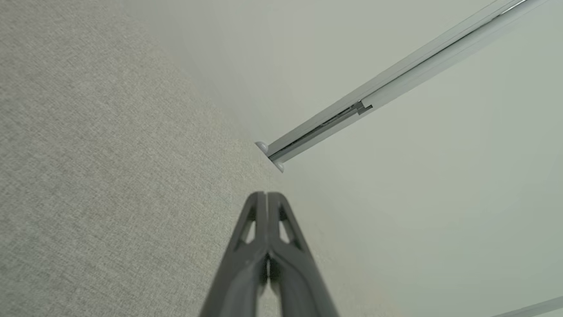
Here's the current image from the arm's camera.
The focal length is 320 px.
Could you check which is nearer to the camera, the point at [448, 189] or the point at [11, 312]?
Answer: Looks like the point at [11, 312].
Could you check which is nearer to the camera, the point at [264, 38] or the point at [377, 211]?
Answer: Looks like the point at [264, 38].
Could you check which is nearer to the camera, the point at [165, 237] or the point at [516, 59]?
Answer: Looks like the point at [165, 237].
